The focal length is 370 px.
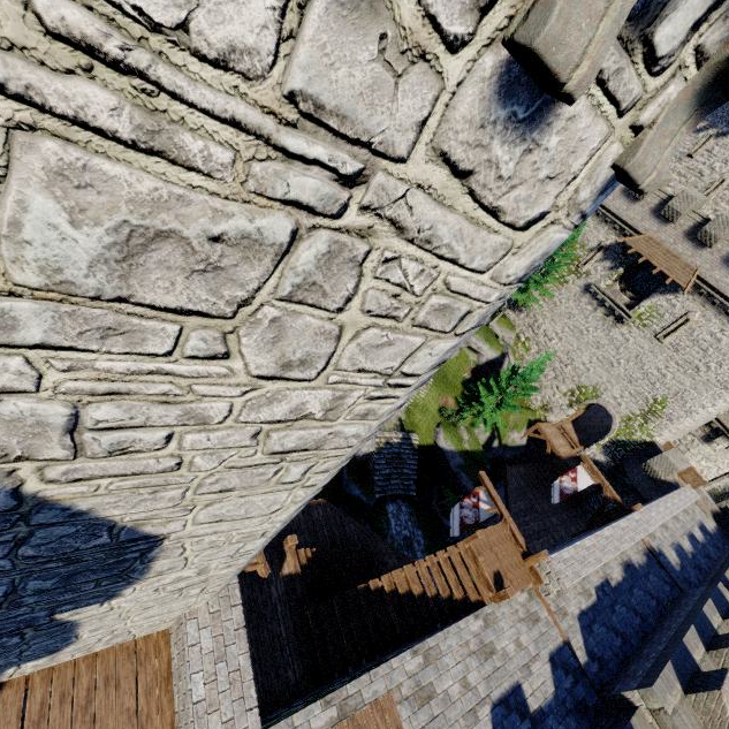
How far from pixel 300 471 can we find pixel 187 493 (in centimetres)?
95

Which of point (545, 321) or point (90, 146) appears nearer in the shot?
point (90, 146)

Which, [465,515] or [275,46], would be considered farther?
[465,515]

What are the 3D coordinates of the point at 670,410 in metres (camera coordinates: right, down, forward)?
(21.55, 3.25, 25.87)

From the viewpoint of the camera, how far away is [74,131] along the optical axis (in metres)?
1.02

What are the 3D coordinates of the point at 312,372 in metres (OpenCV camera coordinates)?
(-0.32, 0.05, 2.29)

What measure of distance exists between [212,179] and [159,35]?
14.5 inches

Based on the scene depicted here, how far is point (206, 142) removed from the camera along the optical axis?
115 centimetres

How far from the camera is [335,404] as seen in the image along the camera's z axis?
2698mm

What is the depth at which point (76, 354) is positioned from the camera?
157 cm

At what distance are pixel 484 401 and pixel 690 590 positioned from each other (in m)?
14.2

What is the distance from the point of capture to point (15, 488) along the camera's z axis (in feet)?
6.94

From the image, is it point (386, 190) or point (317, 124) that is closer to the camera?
point (317, 124)

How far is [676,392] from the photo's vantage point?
84.3ft

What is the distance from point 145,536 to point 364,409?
7.53 ft

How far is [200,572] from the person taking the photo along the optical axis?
4.79 m

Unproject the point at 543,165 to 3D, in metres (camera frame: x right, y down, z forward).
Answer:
(0.82, -0.92, 1.70)

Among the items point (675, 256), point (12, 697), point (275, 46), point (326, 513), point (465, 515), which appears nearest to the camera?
point (275, 46)

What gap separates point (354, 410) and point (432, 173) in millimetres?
1807

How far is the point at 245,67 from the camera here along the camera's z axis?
1050 millimetres

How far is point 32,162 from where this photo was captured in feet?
3.42

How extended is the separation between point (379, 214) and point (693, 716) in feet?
51.9

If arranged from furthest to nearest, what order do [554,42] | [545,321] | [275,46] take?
[545,321]
[554,42]
[275,46]
